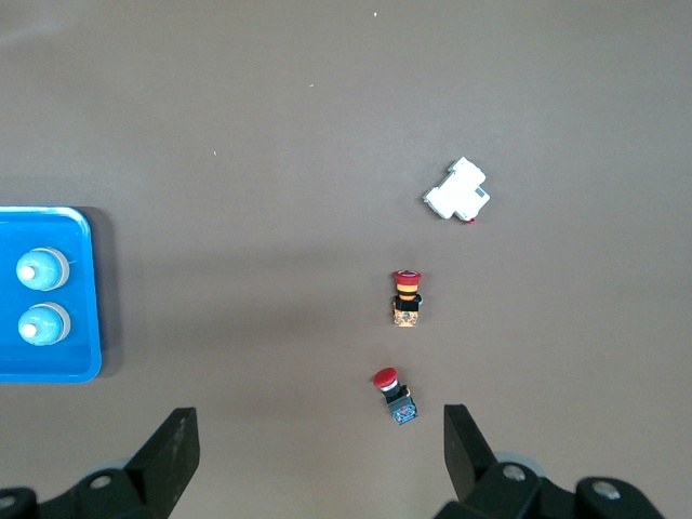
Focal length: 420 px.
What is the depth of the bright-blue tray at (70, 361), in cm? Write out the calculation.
Physical size ≈ 26.3 cm
Edges: (50, 208), (50, 382)
Size in the image = 382 − 208 = 174 px
Distance from the camera = focal length × physical size ÷ size in the image = 420 × 26.3 ÷ 174 = 63.5 cm
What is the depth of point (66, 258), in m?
0.620
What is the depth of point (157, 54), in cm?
58.3
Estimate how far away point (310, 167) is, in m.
0.600
